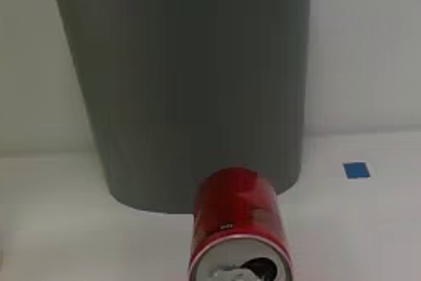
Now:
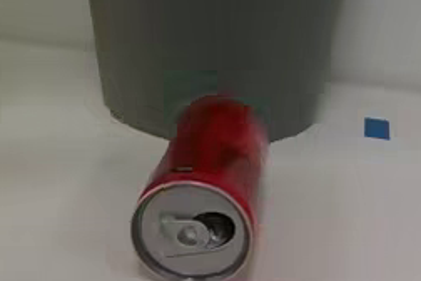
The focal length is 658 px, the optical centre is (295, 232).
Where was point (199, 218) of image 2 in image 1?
[246, 265]
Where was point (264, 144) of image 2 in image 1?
[275, 197]
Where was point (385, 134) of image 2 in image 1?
[365, 173]
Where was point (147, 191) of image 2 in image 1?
[197, 253]
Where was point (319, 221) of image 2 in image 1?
[335, 255]
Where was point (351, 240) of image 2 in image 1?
[367, 264]
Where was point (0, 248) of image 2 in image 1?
out of view
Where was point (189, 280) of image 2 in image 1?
out of view
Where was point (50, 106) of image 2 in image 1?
[64, 207]
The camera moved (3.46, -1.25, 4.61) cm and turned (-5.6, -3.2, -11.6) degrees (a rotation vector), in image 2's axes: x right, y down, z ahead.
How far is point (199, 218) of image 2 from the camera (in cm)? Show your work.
Match in image 1: (246, 265)
Lens distortion: small
Corrected for the turn = (246, 265) rotated by (5.6, 3.2, 11.6) degrees = (283, 194)
Parallax in x = 283 - 199 = 84 px
Pixels from centre = 283 - 295 = -12 px
Depth = (focal length × move right - pixels from centre × move ahead) / parallax = (658 × 3.46 - (-12) × 4.61) / 84 = (2276.68 - (-55.32)) / 84 = 2332 / 84 = 27.8 cm
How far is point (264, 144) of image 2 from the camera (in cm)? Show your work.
Match in image 1: (275, 197)
Lens distortion: small
Corrected for the turn = (275, 197) rotated by (5.6, 3.2, 11.6) degrees = (326, 133)
Parallax in x = 326 - 264 = 62 px
Pixels from centre = 326 - 295 = 31 px
Depth = (focal length × move right - pixels from centre × move ahead) / parallax = (658 × 3.46 - 31 × 4.61) / 62 = (2276.68 - 142.91) / 62 = 2133.77 / 62 = 34.4 cm
